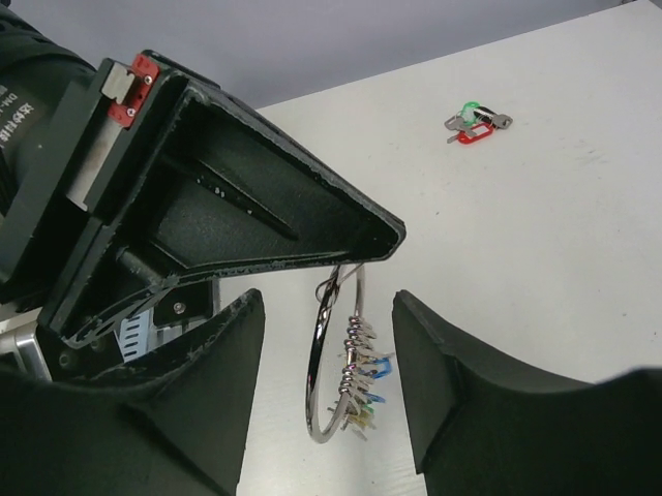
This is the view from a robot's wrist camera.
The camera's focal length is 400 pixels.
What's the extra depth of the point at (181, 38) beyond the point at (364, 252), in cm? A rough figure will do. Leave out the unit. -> 47
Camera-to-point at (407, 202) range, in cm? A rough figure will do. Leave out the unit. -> 49
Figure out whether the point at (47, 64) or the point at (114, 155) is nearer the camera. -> point at (114, 155)
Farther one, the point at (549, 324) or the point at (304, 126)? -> point at (304, 126)
